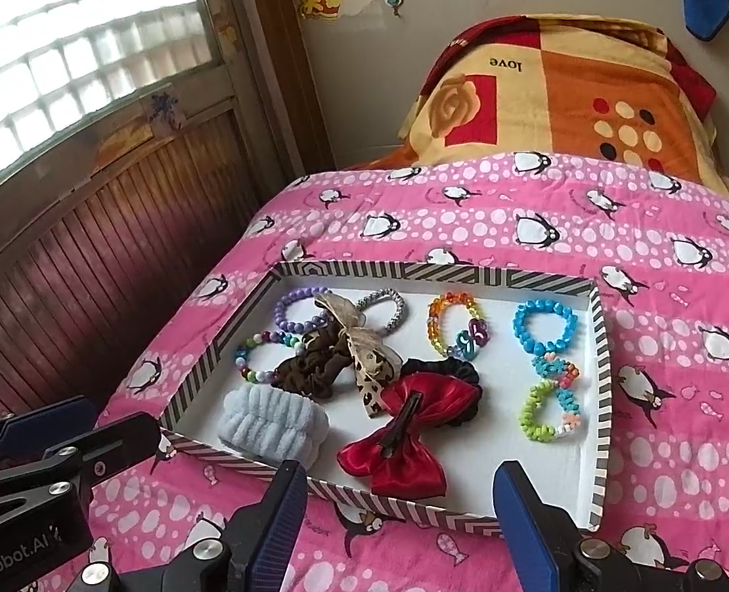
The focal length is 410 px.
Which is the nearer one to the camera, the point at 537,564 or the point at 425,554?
the point at 537,564

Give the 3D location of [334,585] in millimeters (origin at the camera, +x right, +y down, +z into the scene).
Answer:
(-21, 172, 198)

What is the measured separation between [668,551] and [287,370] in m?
0.316

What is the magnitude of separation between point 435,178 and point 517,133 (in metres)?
0.149

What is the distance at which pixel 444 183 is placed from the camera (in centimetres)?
55.6

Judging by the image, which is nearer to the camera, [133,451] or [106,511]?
[133,451]

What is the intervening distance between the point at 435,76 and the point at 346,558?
75.9cm

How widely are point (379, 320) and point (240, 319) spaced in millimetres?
138

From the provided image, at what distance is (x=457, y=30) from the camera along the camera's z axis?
672mm

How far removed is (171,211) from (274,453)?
515mm

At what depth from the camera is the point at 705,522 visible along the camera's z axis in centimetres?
16.1

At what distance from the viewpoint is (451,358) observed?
30.9cm

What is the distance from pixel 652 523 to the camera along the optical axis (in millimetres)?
176

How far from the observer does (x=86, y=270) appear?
0.471 metres

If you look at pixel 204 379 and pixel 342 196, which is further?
pixel 342 196

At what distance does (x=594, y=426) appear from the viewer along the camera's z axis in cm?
23.1

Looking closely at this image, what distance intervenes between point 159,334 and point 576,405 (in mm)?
445

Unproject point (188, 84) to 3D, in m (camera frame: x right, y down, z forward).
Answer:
(-0.305, -0.378, 0.587)

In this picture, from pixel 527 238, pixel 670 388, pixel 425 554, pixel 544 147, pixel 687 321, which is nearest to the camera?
pixel 425 554

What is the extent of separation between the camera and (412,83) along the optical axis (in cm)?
78.3

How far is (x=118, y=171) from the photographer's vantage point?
49.8 centimetres

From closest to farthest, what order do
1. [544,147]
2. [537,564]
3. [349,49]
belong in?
[537,564] < [544,147] < [349,49]

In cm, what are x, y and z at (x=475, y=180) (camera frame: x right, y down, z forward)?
(15.0, -16.6, 53.6)
